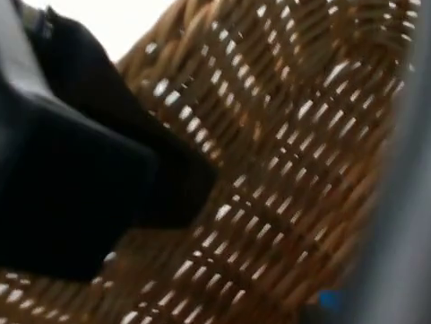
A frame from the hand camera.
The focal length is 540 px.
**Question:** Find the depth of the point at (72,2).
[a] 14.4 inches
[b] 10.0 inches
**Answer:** a

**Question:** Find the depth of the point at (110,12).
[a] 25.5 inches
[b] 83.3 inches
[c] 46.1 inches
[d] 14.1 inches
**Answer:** d

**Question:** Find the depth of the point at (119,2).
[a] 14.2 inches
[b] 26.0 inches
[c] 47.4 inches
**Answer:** a

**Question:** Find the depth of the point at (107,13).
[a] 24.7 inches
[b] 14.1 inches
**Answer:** b

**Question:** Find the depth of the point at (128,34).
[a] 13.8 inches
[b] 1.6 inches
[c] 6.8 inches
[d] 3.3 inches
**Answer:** a

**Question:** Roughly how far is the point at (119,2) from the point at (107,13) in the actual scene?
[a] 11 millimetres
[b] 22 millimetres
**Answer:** a

